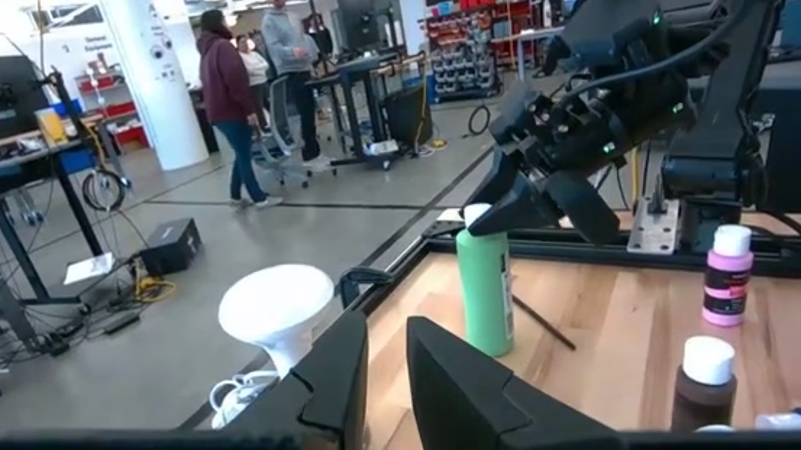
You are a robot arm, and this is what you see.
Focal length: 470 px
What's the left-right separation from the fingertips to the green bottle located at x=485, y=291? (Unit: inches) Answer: 5.1 inches to the right
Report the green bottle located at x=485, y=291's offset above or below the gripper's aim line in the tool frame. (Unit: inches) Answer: 5.5 inches down
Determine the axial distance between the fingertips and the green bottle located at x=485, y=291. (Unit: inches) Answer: 12.8 inches
